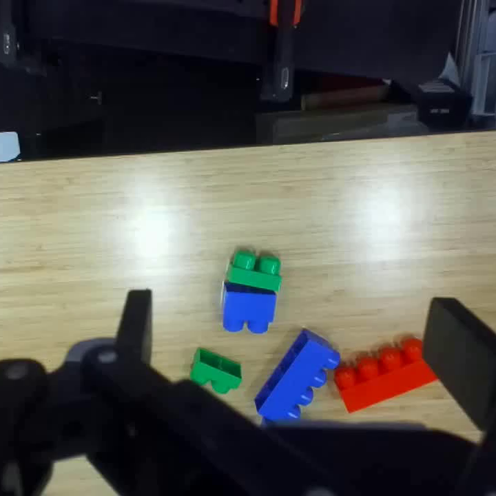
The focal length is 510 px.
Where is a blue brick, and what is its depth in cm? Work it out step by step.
Pixel: (313, 357)
Edge pixels: (268, 421), (325, 339)
Size in the image = √((325 - 268)² + (421 - 339)²) = 100 px
True size ≈ 13.6 cm
Distance from the camera = focal length · true size / size in the image = 510 · 13.6 / 100 = 69.4 cm
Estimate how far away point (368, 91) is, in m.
1.311
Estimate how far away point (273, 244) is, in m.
0.638
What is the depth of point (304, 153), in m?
0.602
